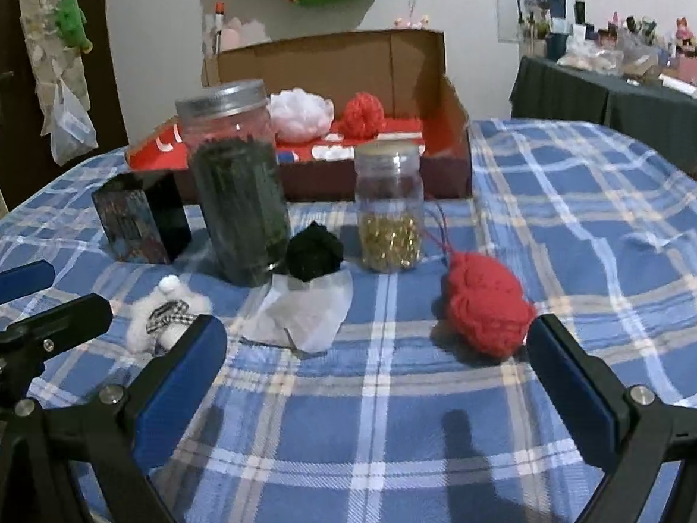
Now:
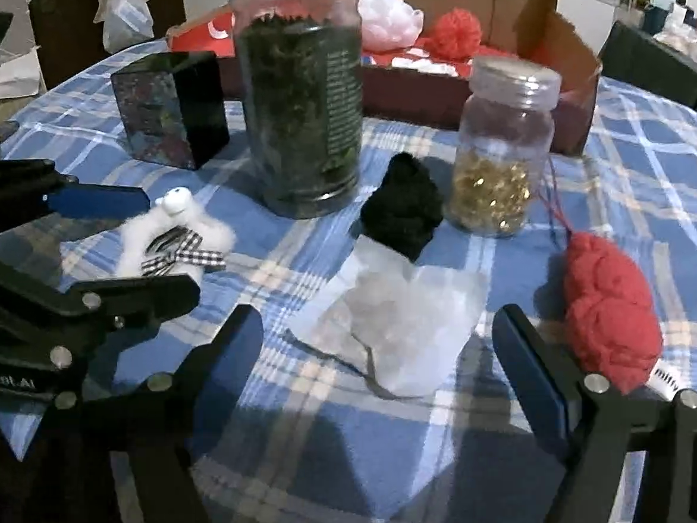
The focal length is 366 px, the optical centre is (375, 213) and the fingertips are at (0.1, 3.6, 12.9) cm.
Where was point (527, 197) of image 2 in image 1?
[416, 238]
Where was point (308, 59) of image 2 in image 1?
[241, 172]
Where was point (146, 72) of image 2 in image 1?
[121, 190]
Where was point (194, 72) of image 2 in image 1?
[158, 187]
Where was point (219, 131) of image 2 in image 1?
[182, 231]
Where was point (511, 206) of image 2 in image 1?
[404, 247]
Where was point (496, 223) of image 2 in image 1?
[398, 262]
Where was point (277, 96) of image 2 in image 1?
[224, 202]
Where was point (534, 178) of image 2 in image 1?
[419, 223]
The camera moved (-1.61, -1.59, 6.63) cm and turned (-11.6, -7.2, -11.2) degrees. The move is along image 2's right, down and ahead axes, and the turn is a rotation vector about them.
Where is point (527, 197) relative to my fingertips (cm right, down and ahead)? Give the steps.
Match in image 1: (416, 238)
Lens distortion: too large to triangulate
Depth by eye ≈ 16.3 cm
Right of the camera ≈ 7.3 cm
Down from the camera ≈ -0.7 cm
Offset = (right, down, depth) − fingertips = (7.3, -0.7, 16.3) − (0.1, 3.6, 12.9) = (7.2, -4.3, 3.4) cm
Is that point where the fingertips would close? no
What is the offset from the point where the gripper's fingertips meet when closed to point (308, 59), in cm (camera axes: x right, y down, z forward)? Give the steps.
Match in image 1: (241, 172)
Lens distortion: too large to triangulate
Depth by eye ≈ 13.2 cm
Right of the camera ≈ -2.6 cm
Down from the camera ≈ -6.0 cm
Offset = (right, down, depth) − fingertips = (-2.6, -6.0, 13.2) − (0.1, 3.6, 12.9) = (-2.7, -9.6, 0.3) cm
Is that point where the fingertips would close? no
